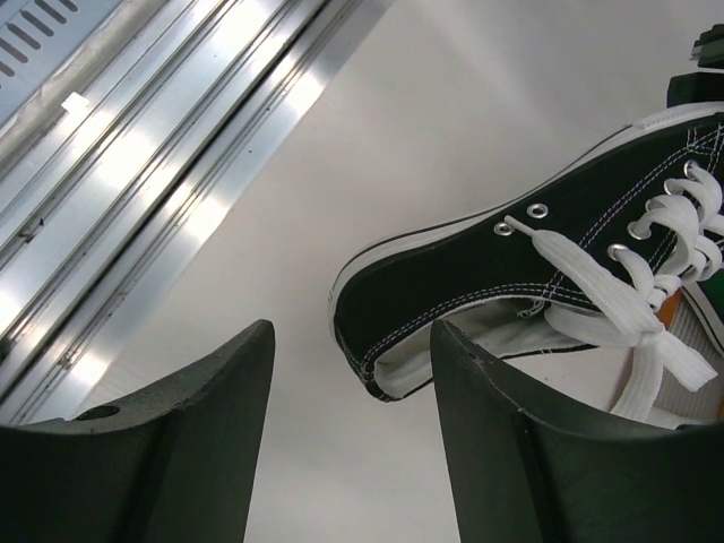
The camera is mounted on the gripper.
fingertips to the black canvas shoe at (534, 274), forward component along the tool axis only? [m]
0.034 metres
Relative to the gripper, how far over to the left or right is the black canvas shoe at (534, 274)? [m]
right 0.073 metres
